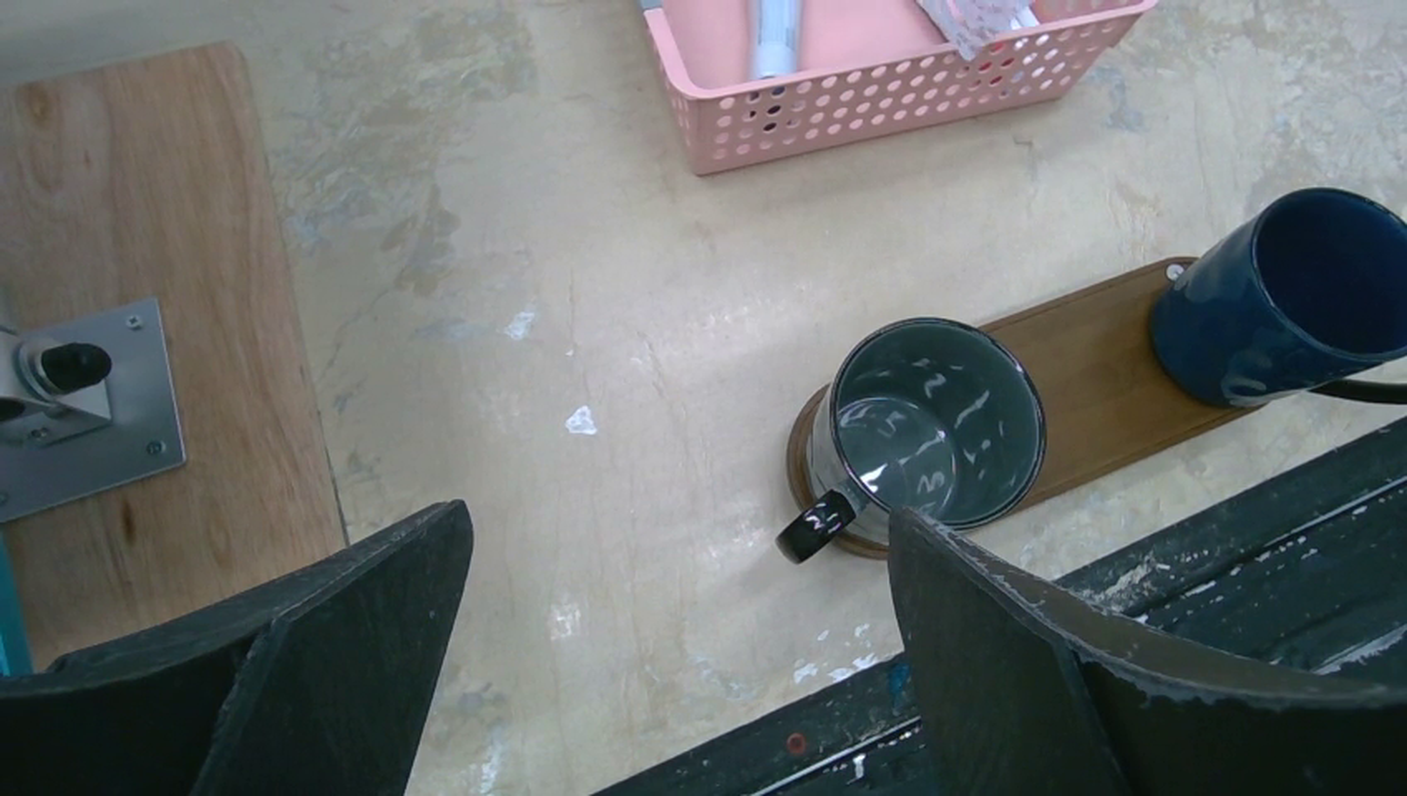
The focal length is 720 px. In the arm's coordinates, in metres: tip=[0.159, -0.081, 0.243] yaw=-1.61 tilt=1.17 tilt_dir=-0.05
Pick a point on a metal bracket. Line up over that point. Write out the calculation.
Metal bracket: pixel (90, 455)
Going straight down, the gripper lands at: (680, 594)
Error right in the picture ≈ -0.305 m
Error up in the picture ≈ 0.065 m
Picture right, in the arm's axes = (cos(yaw), sin(yaw)) = (cos(-1.61), sin(-1.61)) = (-0.039, -0.999)
Picture up, in the arm's axes = (-sin(yaw), cos(yaw)) = (0.999, -0.039)
Move = error right × picture right + error up × picture up = -0.305 × (-0.039, -0.999) + 0.065 × (0.999, -0.039) = (0.077, 0.302) m
New position = tip + move = (0.159, -0.081) + (0.077, 0.302) = (0.236, 0.221) m
Distance to move = √(0.077² + 0.302²) = 0.312 m
Lined up before moving (within 0.02 m)? 0.312 ≥ 0.02, so no
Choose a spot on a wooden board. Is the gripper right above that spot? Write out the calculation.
Wooden board: pixel (138, 219)
Going straight down, the gripper lands at: (680, 594)
Error right in the picture ≈ -0.316 m
Error up in the picture ≈ 0.205 m
Picture right, in the arm's axes = (cos(yaw), sin(yaw)) = (cos(-1.61), sin(-1.61)) = (-0.039, -0.999)
Picture up, in the arm's axes = (-sin(yaw), cos(yaw)) = (0.999, -0.039)
Move = error right × picture right + error up × picture up = -0.316 × (-0.039, -0.999) + 0.205 × (0.999, -0.039) = (0.217, 0.308) m
New position = tip + move = (0.159, -0.081) + (0.217, 0.308) = (0.376, 0.227) m
Distance to move = √(0.217² + 0.308²) = 0.377 m
Lined up (within 0.02 m)? 0.377 ≥ 0.02, so no
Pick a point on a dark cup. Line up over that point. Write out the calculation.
Dark cup: pixel (1233, 332)
Going straight down, the gripper lands at: (680, 594)
Error right in the picture ≈ 0.269 m
Error up in the picture ≈ 0.120 m
Picture right, in the arm's axes = (cos(yaw), sin(yaw)) = (cos(-1.61), sin(-1.61)) = (-0.039, -0.999)
Picture up, in the arm's axes = (-sin(yaw), cos(yaw)) = (0.999, -0.039)
Move = error right × picture right + error up × picture up = 0.269 × (-0.039, -0.999) + 0.120 × (0.999, -0.039) = (0.109, -0.273) m
New position = tip + move = (0.159, -0.081) + (0.109, -0.273) = (0.268, -0.354) m
Distance to move = √(0.109² + (-0.273)²) = 0.294 m
Lined up before moving (within 0.02 m)? 0.294 ≥ 0.02, so no
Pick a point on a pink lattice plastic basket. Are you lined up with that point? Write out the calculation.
Pink lattice plastic basket: pixel (886, 82)
Going straight down, the gripper lands at: (680, 594)
Error right in the picture ≈ 0.113 m
Error up in the picture ≈ 0.278 m
Picture right, in the arm's axes = (cos(yaw), sin(yaw)) = (cos(-1.61), sin(-1.61)) = (-0.039, -0.999)
Picture up, in the arm's axes = (-sin(yaw), cos(yaw)) = (0.999, -0.039)
Move = error right × picture right + error up × picture up = 0.113 × (-0.039, -0.999) + 0.278 × (0.999, -0.039) = (0.273, -0.124) m
New position = tip + move = (0.159, -0.081) + (0.273, -0.124) = (0.432, -0.205) m
Distance to move = √(0.273² + (-0.124)²) = 0.300 m
Lined up (within 0.02 m)? 0.300 ≥ 0.02, so no
